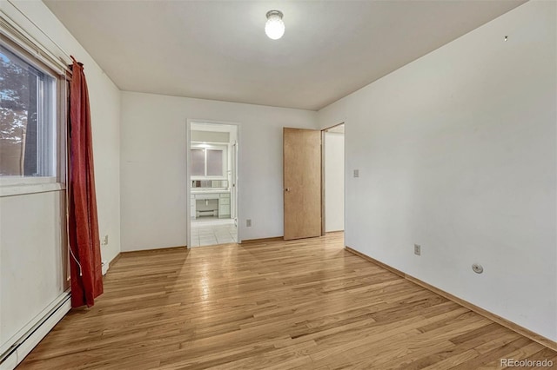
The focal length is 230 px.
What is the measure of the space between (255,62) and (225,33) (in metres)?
0.58

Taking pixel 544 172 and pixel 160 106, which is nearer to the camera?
pixel 544 172

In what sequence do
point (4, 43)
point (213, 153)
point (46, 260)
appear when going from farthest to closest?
point (213, 153), point (46, 260), point (4, 43)

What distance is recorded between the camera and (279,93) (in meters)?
3.60

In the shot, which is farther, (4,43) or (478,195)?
(478,195)

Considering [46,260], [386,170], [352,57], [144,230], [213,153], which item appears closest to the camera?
[46,260]

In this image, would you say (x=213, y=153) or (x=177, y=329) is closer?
(x=177, y=329)

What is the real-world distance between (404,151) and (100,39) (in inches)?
131

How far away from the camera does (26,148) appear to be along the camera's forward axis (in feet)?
5.40

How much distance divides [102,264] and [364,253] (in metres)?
3.31

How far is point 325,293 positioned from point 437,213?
140 cm

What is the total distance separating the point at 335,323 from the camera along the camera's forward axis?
1.85 meters

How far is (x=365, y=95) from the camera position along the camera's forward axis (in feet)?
10.9

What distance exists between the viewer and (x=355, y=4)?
5.65 feet

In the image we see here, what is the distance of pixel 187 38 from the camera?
2.15 metres

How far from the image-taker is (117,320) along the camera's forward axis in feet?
6.18

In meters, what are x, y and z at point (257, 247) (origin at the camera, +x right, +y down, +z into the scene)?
(-0.36, 1.05, 3.89)

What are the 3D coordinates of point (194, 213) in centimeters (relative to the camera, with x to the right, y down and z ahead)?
(-237, 80, 658)

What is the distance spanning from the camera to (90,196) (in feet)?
7.08

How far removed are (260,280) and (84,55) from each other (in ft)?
9.81

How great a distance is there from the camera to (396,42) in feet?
7.29

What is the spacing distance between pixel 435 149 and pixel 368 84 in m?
1.40

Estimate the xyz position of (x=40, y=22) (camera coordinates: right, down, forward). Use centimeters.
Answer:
(-171, -117, 168)
